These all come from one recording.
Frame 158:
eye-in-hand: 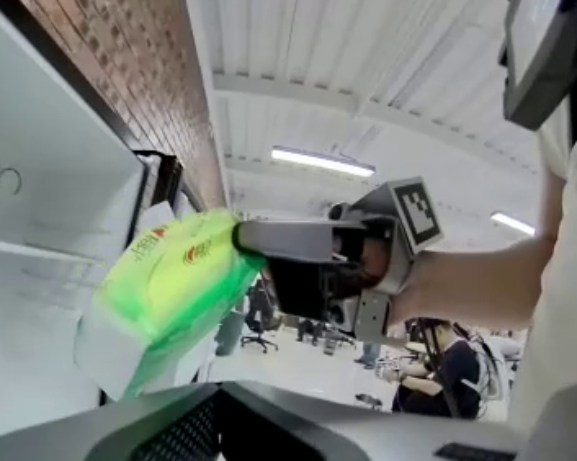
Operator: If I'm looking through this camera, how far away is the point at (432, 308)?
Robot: 21.6cm
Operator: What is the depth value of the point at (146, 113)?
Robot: 95.1cm
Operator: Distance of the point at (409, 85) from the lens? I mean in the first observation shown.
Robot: 221.8cm
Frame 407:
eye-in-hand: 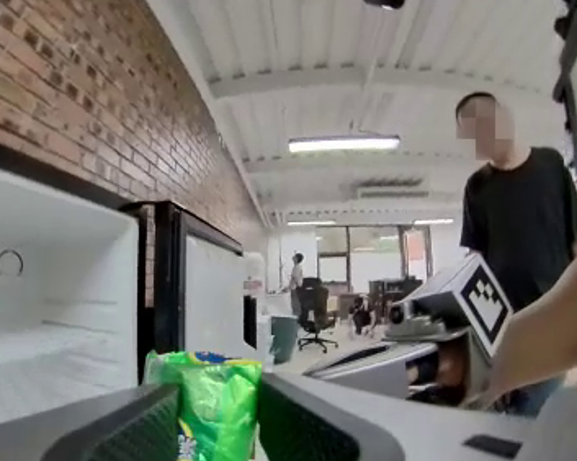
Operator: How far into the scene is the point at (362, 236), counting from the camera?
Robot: 406.2cm
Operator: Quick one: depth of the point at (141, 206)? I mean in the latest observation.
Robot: 26.7cm
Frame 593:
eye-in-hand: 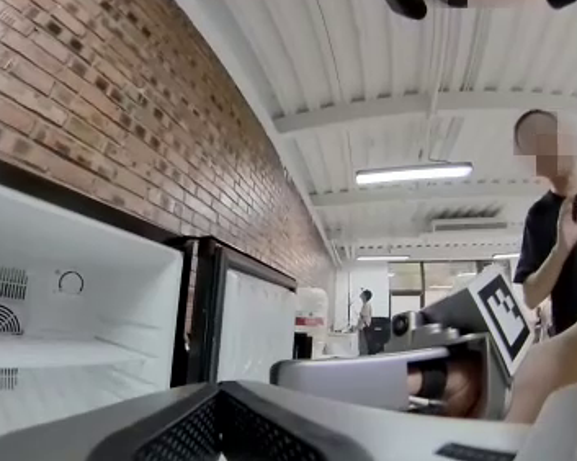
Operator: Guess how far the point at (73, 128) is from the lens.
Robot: 46.8cm
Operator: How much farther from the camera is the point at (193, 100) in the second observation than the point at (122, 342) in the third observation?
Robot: 125.1cm
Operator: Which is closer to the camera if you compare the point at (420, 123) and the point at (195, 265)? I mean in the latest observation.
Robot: the point at (195, 265)
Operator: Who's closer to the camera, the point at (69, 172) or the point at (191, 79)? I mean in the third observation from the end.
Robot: the point at (69, 172)
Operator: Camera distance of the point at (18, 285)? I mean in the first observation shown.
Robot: 22.9cm
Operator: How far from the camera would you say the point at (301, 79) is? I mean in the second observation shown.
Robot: 226.4cm
